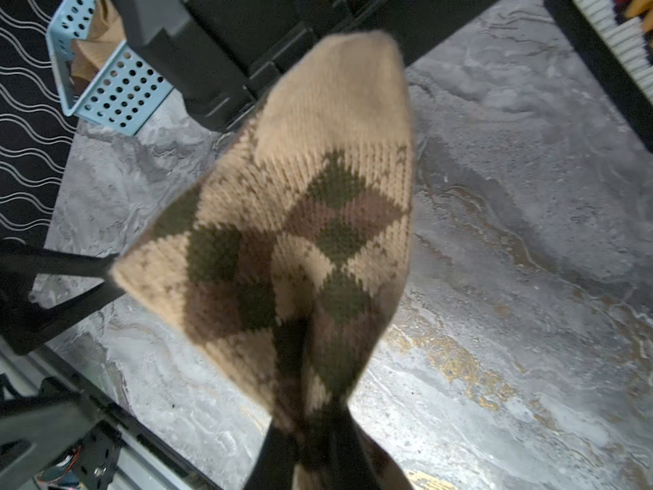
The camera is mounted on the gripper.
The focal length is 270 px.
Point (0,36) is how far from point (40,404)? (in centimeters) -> 72.6 cm
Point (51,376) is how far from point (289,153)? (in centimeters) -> 58.9 cm
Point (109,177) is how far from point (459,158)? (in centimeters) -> 52.2 cm
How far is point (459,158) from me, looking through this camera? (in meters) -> 0.242 m
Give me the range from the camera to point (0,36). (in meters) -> 0.453 m
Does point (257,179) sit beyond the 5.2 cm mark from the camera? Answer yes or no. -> yes
